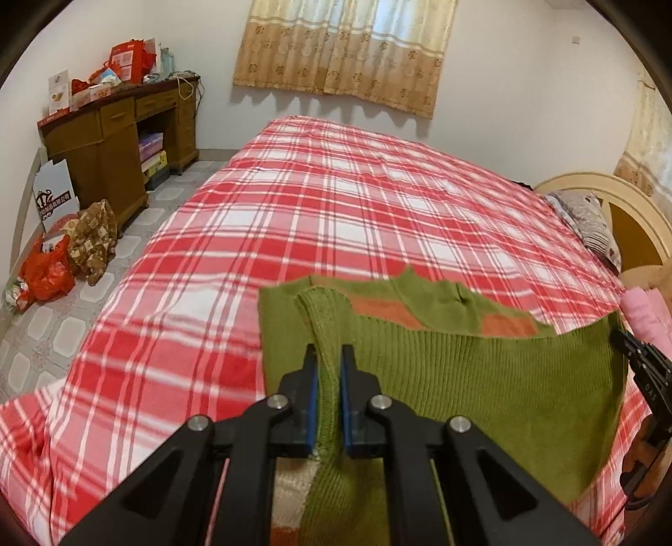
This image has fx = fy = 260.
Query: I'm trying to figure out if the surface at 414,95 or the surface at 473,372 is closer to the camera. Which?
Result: The surface at 473,372
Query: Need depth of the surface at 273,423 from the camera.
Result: 0.2 feet
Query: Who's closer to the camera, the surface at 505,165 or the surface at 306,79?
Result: The surface at 306,79
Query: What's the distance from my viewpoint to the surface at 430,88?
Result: 4.7 feet
